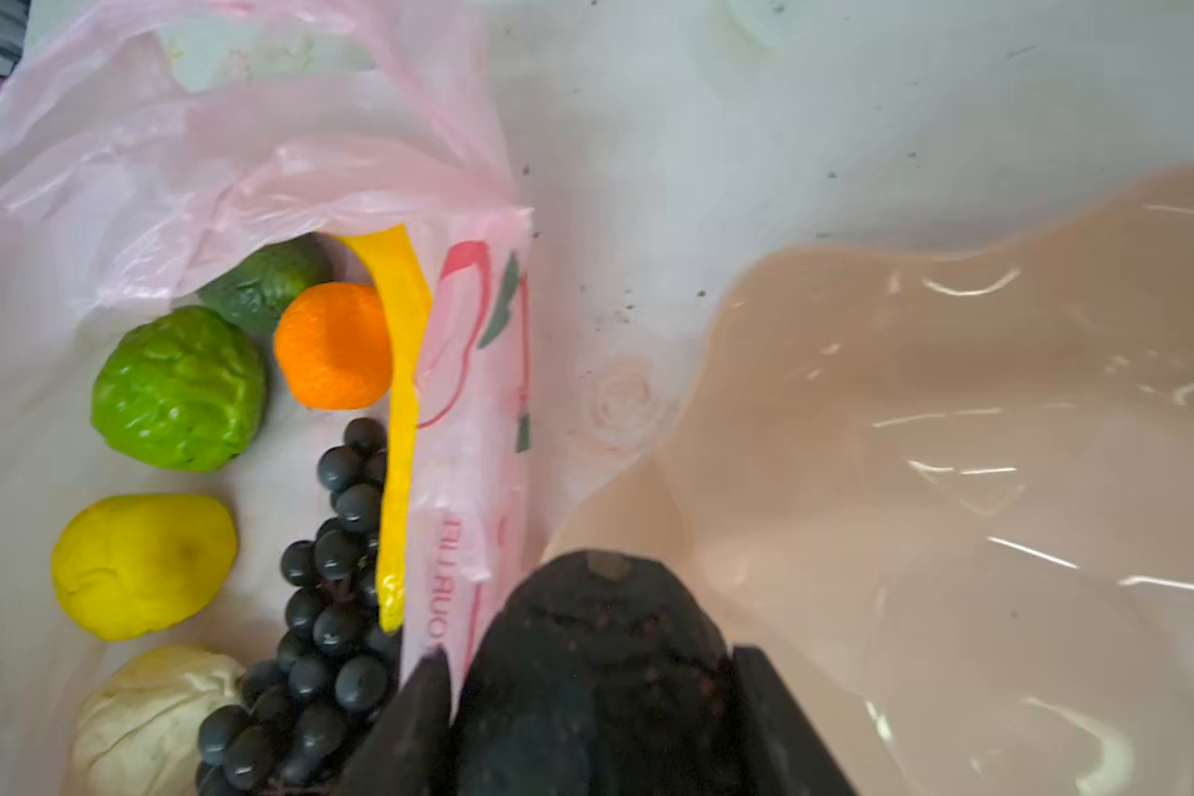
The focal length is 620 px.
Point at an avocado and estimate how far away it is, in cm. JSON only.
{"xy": [592, 761], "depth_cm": 7.0}
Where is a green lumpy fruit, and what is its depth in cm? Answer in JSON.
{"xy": [177, 406], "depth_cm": 27.9}
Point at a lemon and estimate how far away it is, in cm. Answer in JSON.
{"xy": [146, 551], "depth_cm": 28.2}
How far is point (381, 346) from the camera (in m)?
0.265
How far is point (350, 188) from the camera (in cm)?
19.6
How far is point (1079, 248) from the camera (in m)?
0.143
